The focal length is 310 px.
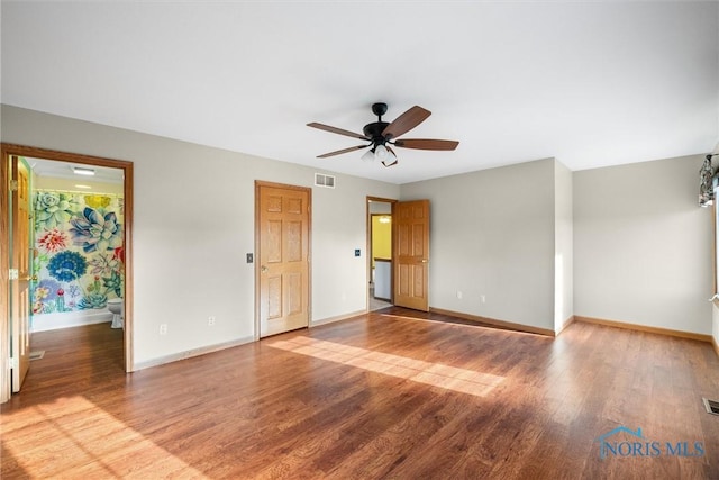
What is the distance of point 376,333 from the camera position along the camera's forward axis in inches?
177

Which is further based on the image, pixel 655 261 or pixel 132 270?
pixel 655 261

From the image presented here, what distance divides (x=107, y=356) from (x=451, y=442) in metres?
3.77

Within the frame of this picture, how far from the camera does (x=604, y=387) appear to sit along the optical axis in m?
2.82

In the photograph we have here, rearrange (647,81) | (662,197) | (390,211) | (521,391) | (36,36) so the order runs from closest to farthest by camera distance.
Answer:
(36,36)
(647,81)
(521,391)
(662,197)
(390,211)

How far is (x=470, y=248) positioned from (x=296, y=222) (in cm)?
287

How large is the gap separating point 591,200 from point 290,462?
5.44 meters

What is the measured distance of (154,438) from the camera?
209 centimetres

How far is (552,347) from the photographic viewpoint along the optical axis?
3.84 metres

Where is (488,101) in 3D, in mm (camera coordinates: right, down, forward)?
(1058, -1136, 2586)

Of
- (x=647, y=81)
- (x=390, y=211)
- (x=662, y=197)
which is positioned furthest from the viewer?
(x=390, y=211)

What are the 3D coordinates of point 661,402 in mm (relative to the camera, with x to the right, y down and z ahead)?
(2442, 1319, 2545)

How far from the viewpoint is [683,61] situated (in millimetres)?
2014

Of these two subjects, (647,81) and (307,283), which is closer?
(647,81)

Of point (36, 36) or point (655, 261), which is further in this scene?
point (655, 261)

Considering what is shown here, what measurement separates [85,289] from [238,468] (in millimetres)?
4817

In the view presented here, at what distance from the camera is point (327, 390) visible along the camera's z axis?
2.77 m

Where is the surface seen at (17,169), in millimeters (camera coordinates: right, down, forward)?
(-2962, -613, 2723)

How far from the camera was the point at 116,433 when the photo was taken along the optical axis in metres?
2.15

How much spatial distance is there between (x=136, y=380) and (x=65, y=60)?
2.67 metres

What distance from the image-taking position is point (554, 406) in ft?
8.18

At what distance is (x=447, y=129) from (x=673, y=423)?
2.94 metres

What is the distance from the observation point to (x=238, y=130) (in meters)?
3.27
